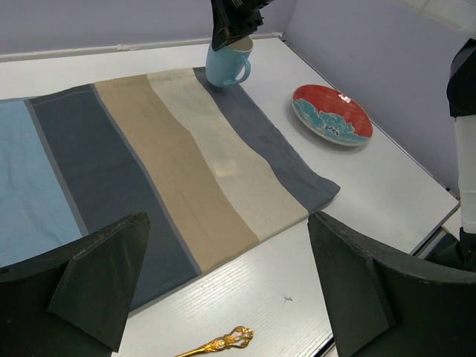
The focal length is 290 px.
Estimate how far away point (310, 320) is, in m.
0.412
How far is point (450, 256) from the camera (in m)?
0.497
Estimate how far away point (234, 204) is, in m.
0.485
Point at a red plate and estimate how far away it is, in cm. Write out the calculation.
Position in the image: (332, 113)
Edge pixels: (293, 92), (369, 138)
Size in pixels = sqrt((369 - 293)^2 + (138 - 92)^2) = 89 px
Actual size ≈ 21.3 cm
Distance from the camera = focal length * actual size / size in pixels = 290 * 21.3 / 89 = 69.4 cm
